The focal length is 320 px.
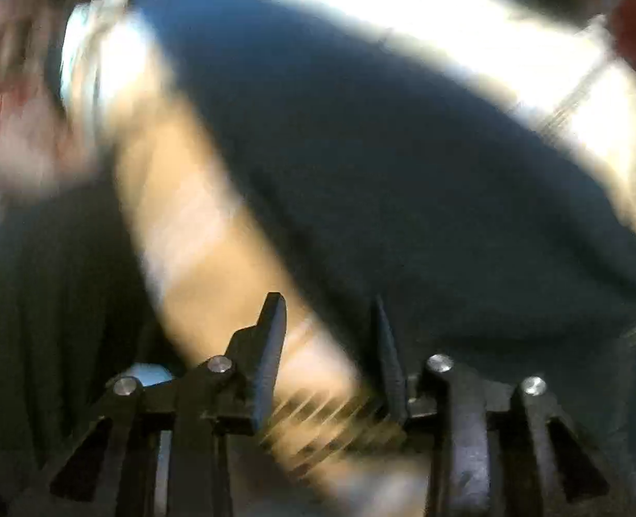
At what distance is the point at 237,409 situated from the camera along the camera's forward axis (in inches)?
2.69

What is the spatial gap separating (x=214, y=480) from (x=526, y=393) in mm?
75

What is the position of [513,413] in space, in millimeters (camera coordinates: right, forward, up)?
(50, 64, -41)

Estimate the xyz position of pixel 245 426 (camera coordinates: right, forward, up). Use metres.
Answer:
(-0.017, 0.067, -0.040)

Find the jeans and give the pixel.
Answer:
(406, 168)

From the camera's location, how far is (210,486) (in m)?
0.047

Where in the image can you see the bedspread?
(205, 261)

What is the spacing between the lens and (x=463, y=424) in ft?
0.188

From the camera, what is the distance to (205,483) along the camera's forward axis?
47 mm

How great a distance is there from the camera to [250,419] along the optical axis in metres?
0.066

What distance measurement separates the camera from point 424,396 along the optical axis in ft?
0.236

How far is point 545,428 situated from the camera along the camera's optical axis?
0.176 feet

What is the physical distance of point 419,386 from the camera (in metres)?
0.074
